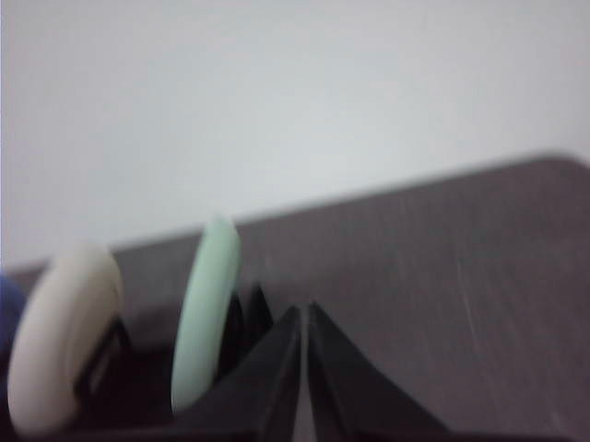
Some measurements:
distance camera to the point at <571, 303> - 17.7 inches.
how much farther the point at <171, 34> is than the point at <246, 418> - 23.8 inches.
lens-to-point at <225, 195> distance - 31.6 inches.
